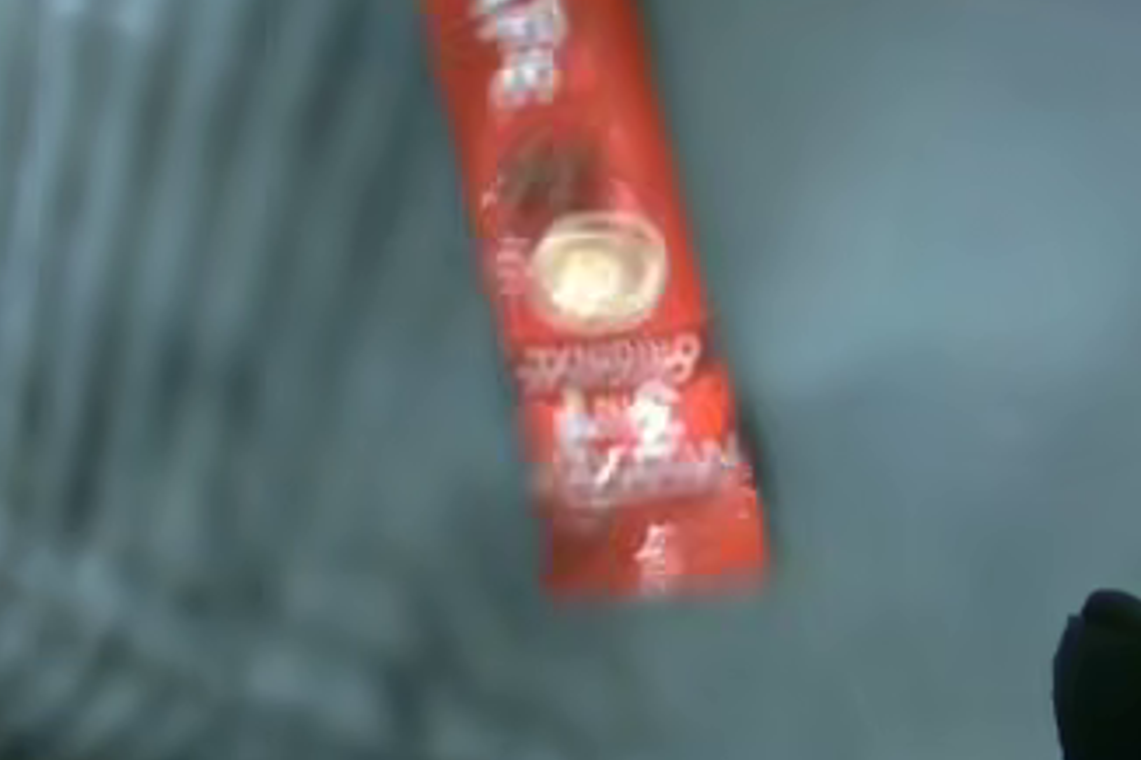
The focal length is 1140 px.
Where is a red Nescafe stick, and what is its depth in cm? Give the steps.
Pixel: (568, 148)
Edge pixels: (450, 124), (652, 80)
Apparent size = √((652 - 450)² + (124 - 80)²) = 207 px
Physical size ≈ 2.8 cm
Distance = focal length × physical size / apparent size = 1140 × 2.8 / 207 = 15.4 cm
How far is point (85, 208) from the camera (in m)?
0.18
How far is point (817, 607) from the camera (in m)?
0.18
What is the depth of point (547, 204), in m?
0.16
